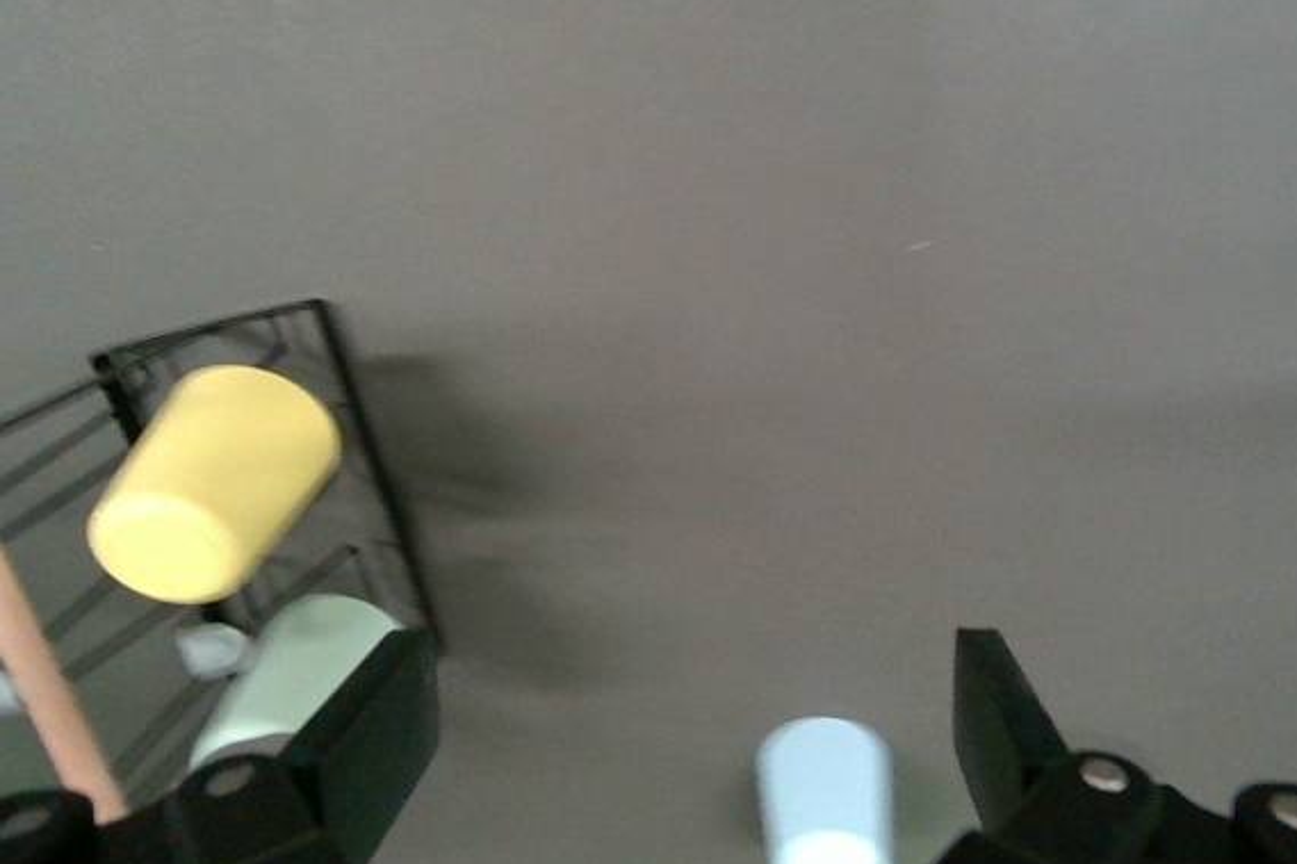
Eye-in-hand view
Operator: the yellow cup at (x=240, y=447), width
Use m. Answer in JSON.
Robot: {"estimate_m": 0.070}
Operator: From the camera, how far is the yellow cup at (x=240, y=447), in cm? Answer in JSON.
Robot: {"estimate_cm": 37.7}
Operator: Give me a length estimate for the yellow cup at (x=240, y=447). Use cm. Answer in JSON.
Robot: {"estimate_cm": 10.5}
